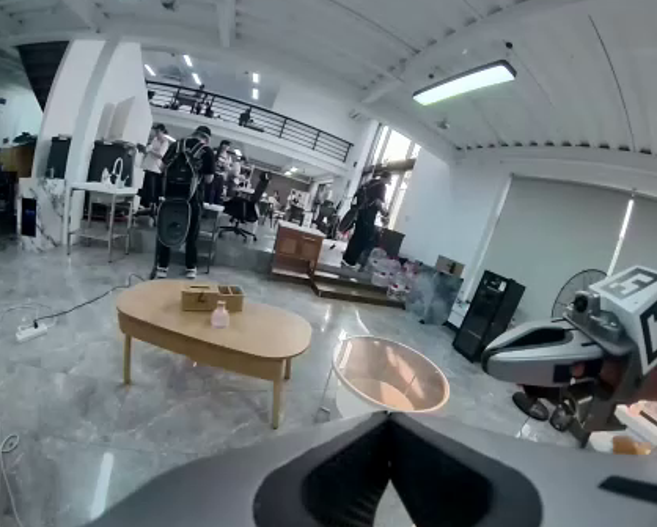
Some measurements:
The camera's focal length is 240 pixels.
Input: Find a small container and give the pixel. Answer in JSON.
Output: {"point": [219, 313]}
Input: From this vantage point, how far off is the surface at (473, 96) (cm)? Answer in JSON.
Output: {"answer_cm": 216}
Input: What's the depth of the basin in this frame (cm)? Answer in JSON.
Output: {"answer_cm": 132}
